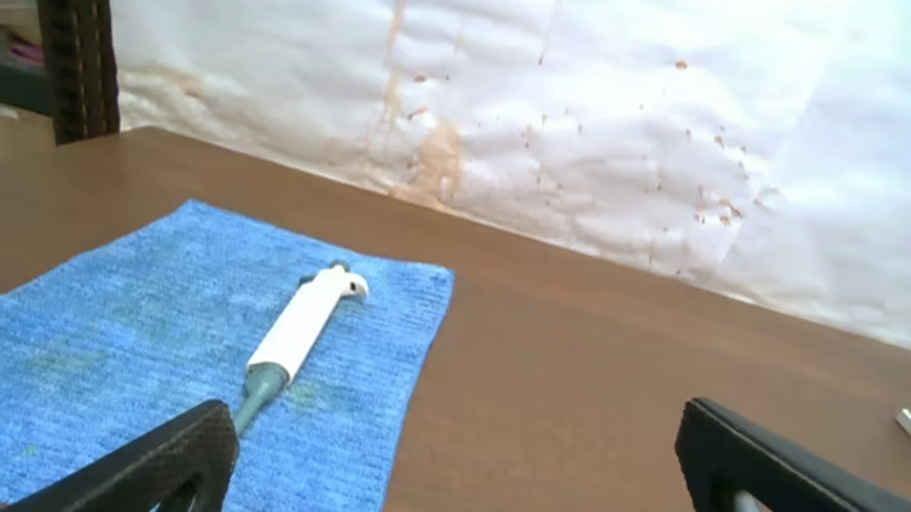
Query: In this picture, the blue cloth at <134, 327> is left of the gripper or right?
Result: Left.
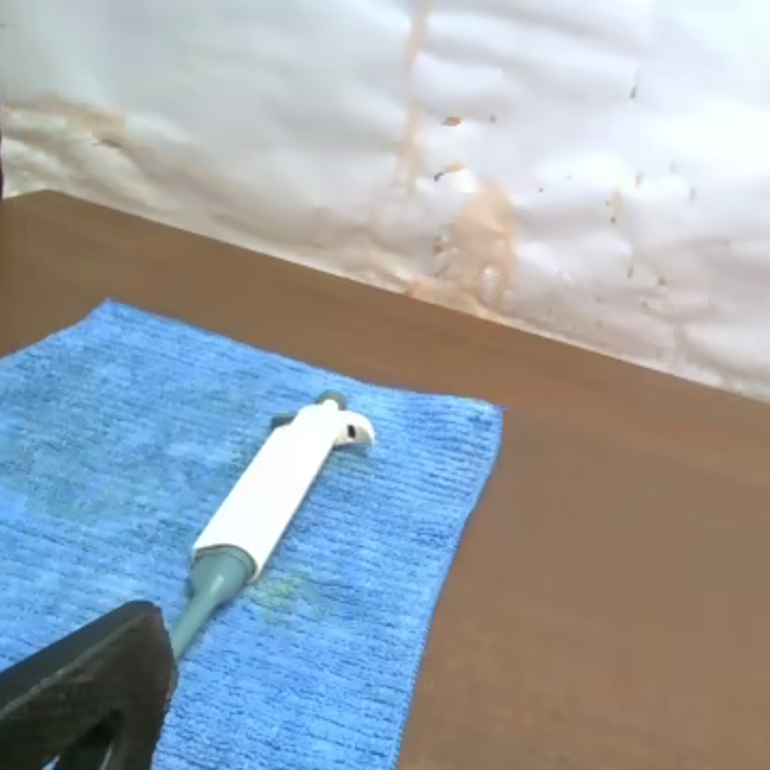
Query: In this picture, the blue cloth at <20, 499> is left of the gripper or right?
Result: Left.
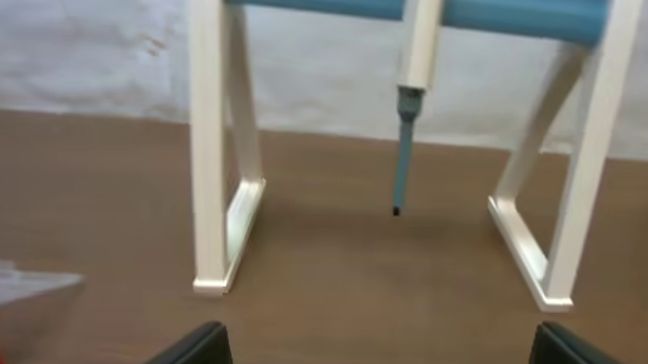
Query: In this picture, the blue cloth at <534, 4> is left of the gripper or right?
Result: Right.
